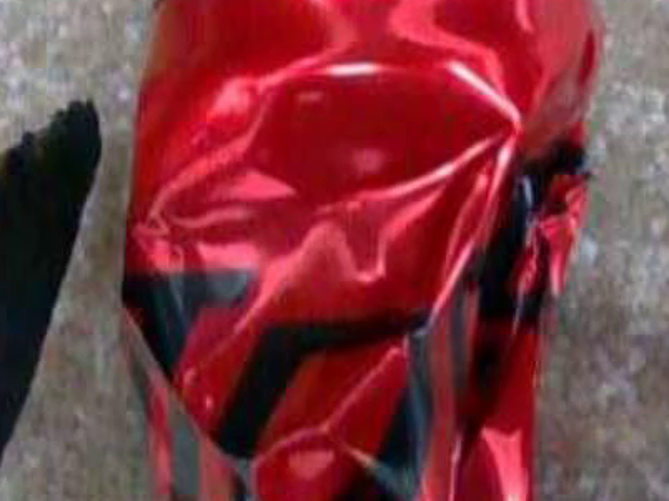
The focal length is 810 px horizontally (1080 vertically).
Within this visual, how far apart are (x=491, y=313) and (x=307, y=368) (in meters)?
0.022

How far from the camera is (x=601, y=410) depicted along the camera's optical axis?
120mm

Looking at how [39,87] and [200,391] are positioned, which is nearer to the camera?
[200,391]

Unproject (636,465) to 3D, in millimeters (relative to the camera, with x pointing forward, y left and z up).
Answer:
(118, -44, -23)

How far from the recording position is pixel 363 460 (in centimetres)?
8.9

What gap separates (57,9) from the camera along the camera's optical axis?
0.148 metres

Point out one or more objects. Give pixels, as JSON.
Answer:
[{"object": "crushed red can", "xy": [348, 270]}]

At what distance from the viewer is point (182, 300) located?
9.4cm

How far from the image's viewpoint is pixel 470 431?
9.2cm

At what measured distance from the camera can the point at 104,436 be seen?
0.451 feet

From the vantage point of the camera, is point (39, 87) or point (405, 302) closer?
point (405, 302)

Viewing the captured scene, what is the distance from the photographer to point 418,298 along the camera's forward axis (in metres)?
0.088

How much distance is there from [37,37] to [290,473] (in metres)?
0.090

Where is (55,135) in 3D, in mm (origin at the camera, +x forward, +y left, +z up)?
(121, 41, 13)

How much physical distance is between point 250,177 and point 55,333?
0.209 feet

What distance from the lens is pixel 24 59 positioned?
0.148 metres

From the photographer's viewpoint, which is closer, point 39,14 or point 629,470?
point 629,470
